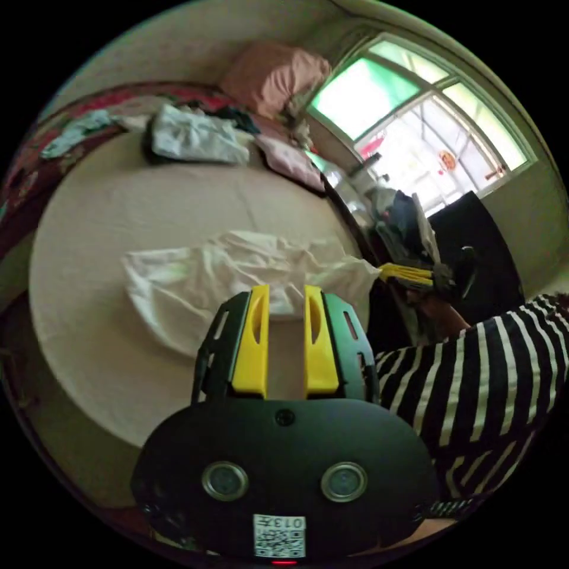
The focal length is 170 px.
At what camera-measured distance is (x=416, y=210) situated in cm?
48.4

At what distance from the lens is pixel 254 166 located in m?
0.45

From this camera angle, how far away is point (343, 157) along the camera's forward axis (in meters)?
1.05

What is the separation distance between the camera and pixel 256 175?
1.440ft

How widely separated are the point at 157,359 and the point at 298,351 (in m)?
0.24

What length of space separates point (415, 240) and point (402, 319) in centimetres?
35.2

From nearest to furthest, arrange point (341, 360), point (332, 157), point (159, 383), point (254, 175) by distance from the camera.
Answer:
point (341, 360), point (159, 383), point (254, 175), point (332, 157)

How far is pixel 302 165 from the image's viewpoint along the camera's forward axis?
21.74 inches

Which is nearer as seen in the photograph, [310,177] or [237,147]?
[237,147]

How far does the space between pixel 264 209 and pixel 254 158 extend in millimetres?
264

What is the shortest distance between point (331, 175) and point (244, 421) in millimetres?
962

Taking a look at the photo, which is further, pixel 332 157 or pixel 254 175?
pixel 332 157

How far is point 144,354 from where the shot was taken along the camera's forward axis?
0.16 metres

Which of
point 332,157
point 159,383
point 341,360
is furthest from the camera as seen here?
point 332,157

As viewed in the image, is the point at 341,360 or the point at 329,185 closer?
the point at 341,360

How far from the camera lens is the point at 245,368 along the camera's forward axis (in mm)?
67

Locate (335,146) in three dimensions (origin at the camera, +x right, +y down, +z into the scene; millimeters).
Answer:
(415, -1193, 1043)

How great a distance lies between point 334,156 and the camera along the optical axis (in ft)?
3.55

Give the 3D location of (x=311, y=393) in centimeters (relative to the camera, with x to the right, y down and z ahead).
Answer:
(1.0, 4.3, 6.0)

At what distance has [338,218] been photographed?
66.1 cm

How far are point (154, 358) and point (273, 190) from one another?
0.51m

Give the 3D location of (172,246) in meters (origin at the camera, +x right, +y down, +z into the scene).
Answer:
(-0.193, -0.072, 0.237)

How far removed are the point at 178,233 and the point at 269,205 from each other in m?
0.26
